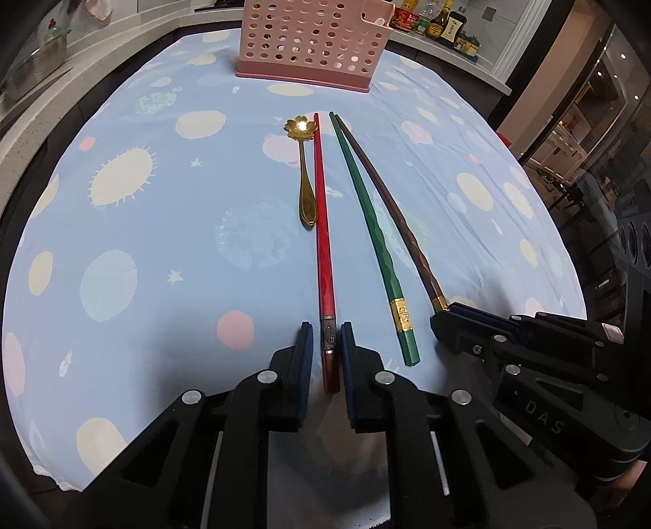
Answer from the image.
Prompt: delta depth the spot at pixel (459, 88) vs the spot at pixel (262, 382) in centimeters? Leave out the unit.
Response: 65.8

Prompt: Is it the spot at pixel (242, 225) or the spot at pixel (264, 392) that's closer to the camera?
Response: spot at pixel (264, 392)

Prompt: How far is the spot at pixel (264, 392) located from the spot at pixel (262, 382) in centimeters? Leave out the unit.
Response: 0.4

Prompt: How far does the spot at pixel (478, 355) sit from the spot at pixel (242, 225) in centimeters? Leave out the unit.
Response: 15.4

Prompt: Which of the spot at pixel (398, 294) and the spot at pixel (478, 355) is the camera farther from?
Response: spot at pixel (398, 294)

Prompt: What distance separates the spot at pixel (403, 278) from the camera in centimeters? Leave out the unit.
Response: 15.2

